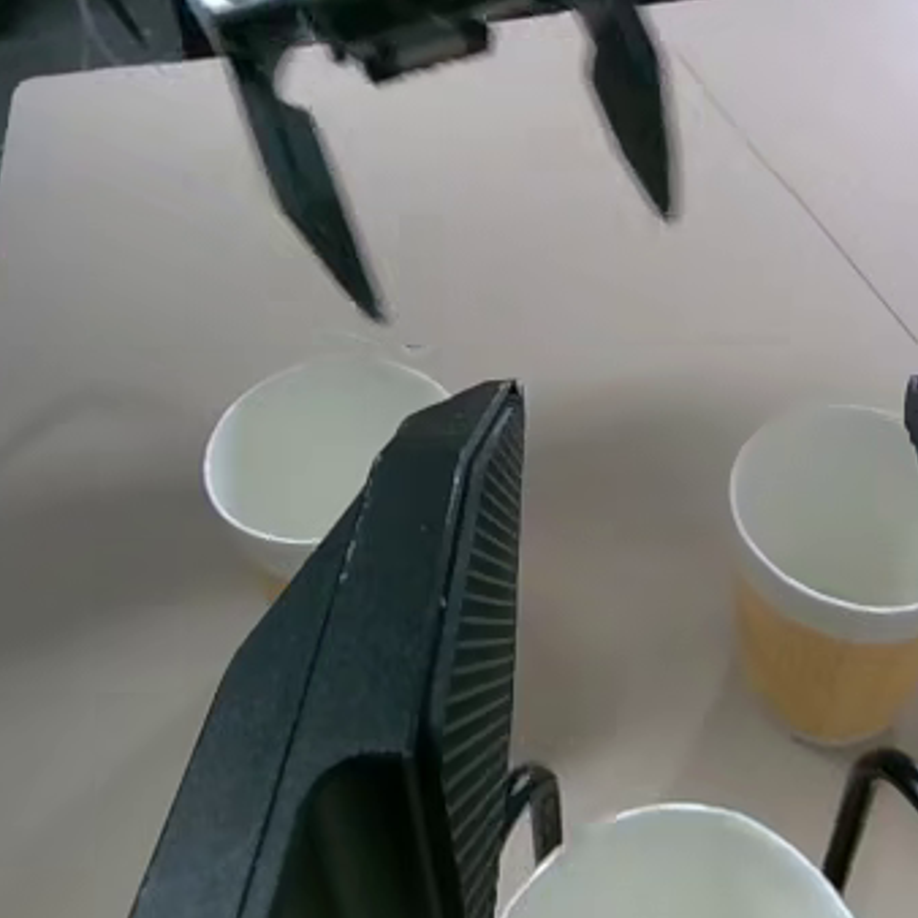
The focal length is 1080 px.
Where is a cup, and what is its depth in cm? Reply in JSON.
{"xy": [829, 511], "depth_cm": 31.5}
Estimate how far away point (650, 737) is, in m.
0.324
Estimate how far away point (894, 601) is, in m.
0.313
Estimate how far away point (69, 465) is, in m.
0.397
